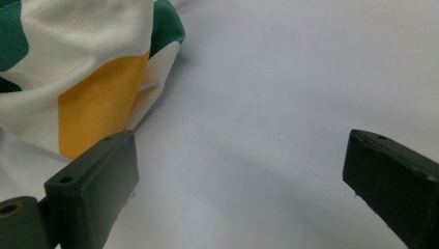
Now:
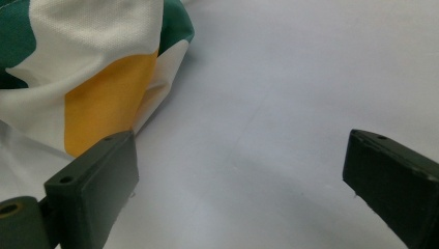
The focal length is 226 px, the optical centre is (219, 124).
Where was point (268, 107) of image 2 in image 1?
[258, 105]
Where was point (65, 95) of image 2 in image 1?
[58, 98]
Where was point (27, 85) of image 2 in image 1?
[20, 88]
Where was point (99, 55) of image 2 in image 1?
[91, 57]
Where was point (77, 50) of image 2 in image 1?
[69, 53]
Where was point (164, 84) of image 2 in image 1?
[156, 85]
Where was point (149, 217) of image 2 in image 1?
[144, 215]
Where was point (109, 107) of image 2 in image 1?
[102, 108]
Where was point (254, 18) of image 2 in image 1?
[244, 19]
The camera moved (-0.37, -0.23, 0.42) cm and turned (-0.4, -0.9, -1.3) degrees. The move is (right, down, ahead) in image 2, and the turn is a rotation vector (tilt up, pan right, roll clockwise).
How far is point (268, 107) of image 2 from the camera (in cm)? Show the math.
Match in image 1: (258, 105)
Lens distortion: small
Without the rotation = (258, 105) rotated by (0.4, 0.9, 1.3) degrees = (262, 104)
Disparity in x = 262 - 268 = -6 px, too small to triangulate
Estimated depth ≈ 17.7 cm
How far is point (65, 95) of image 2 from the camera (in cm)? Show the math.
Match in image 1: (58, 98)
Lens distortion: small
Without the rotation = (58, 98) rotated by (0.4, 0.9, 1.3) degrees = (64, 93)
Disparity in y = 93 - 95 = -2 px, too small to triangulate
Estimated depth ≈ 15.1 cm
